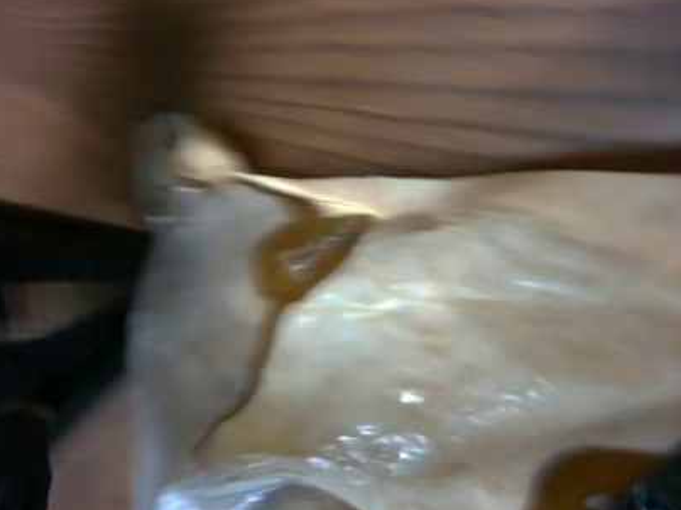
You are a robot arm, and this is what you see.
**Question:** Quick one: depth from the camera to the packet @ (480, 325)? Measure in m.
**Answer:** The depth is 0.110 m.

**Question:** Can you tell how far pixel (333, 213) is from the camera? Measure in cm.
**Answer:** Depth: 13.5 cm.

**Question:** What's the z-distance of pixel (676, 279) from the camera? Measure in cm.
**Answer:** Around 9.0 cm.

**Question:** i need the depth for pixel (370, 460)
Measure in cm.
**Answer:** Depth: 12.7 cm.

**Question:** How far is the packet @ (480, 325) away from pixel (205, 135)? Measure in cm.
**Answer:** 10.1 cm or so.

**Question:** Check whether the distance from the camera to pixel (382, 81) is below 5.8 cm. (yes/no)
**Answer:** no

